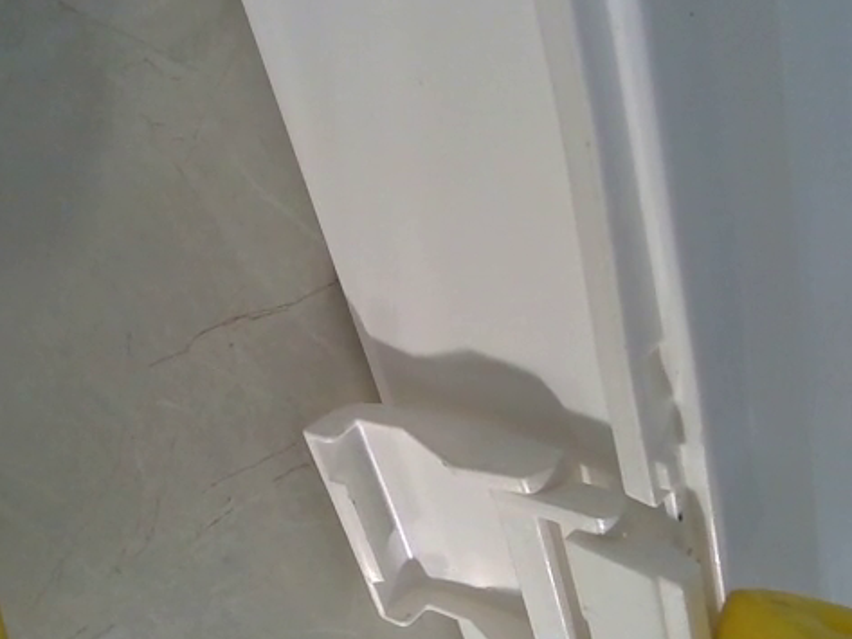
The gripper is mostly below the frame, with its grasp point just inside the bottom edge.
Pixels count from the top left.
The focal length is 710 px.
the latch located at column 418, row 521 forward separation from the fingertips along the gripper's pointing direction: 3.5 centimeters
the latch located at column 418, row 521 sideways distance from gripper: 1.1 centimeters right
